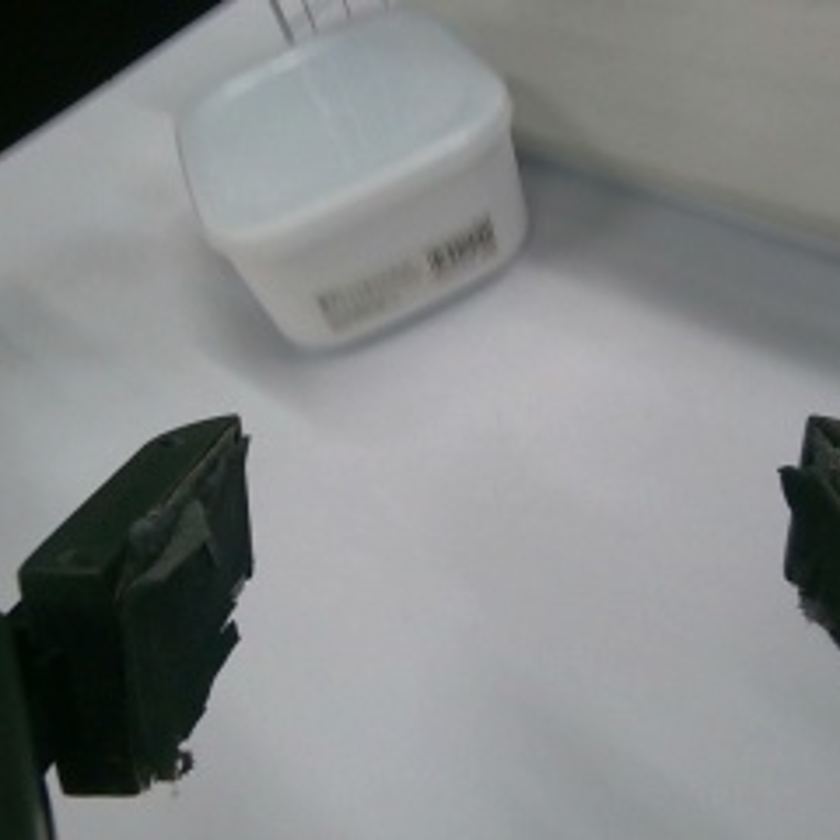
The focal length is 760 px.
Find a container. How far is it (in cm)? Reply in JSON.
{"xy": [351, 166], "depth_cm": 24.8}
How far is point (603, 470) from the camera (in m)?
0.230
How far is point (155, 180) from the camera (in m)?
0.407
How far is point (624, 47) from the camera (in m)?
0.339
